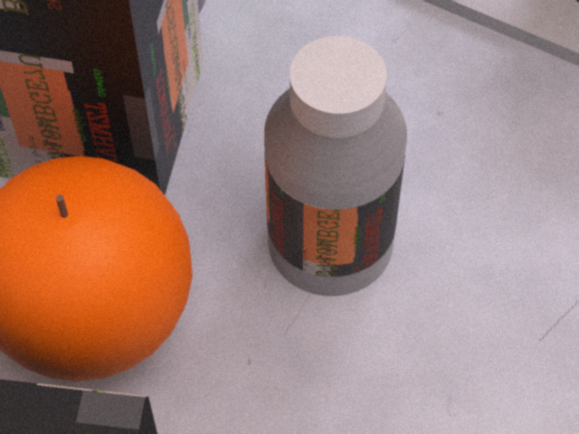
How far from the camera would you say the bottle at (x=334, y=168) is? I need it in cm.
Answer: 41.5 centimetres.
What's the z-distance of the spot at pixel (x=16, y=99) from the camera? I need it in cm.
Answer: 45.8 centimetres.
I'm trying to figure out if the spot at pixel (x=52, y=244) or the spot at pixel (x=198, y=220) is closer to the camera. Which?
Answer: The spot at pixel (x=52, y=244).
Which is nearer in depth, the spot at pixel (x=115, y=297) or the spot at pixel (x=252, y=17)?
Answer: The spot at pixel (x=115, y=297).
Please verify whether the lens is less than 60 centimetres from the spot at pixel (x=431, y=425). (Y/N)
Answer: Y.
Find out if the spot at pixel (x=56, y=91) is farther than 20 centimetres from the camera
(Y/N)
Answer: Y.
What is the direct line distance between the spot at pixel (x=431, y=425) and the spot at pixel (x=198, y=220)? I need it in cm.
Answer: 11.8 centimetres.
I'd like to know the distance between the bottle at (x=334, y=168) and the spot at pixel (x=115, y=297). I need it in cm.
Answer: 8.0 centimetres.
